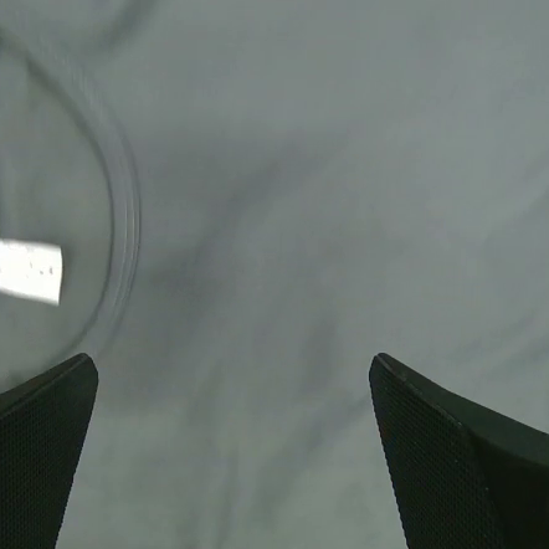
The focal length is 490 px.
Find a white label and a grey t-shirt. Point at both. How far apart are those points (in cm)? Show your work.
White label: at (27, 267), depth ≈ 22.0 cm
Grey t-shirt: at (362, 179), depth ≈ 23.3 cm
Gap across the image ≈ 16.1 cm
Depth gap = 23.3 − 22.0 = 1.3 cm
Distance = √(gap across the image² + depth gap²) = √(16.1² + 1.3²) = 16.2 cm
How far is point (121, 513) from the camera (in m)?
0.262
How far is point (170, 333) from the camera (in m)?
0.239
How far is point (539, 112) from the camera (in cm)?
23.8
